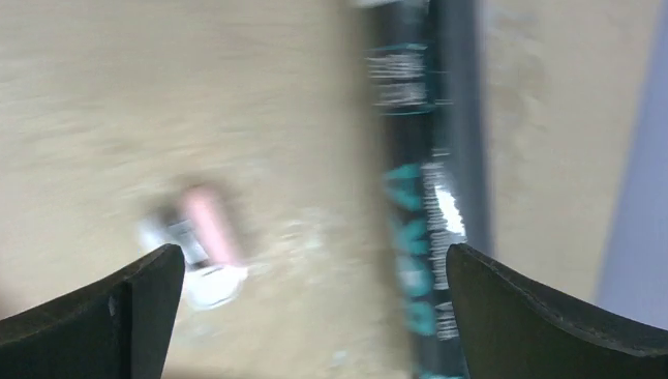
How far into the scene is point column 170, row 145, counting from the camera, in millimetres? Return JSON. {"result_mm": 252}
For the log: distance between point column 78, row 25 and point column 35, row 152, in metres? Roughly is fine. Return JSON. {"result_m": 0.07}
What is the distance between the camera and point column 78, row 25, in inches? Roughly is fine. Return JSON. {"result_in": 9}
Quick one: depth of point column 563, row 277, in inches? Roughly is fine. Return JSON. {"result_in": 15}
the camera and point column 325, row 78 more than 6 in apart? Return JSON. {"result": true}
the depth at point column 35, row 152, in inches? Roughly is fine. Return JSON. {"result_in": 9}
